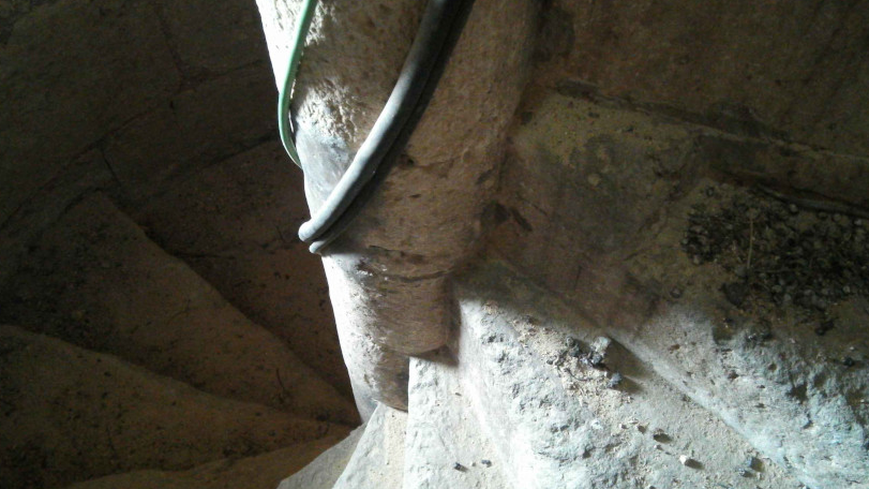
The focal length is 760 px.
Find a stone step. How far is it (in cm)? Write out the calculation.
Position in the image: (153, 313)
Edges: (32, 253), (355, 415)
Size in the image = √((355 - 32)² + (415 - 253)²) = 361 px
True size ≈ 68.0 cm
Distance = focal length · true size / size in the image = 760 · 68.0 / 361 = 143.2 cm
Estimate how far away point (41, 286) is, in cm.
140.3
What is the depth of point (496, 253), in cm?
85.3
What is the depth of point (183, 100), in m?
1.53
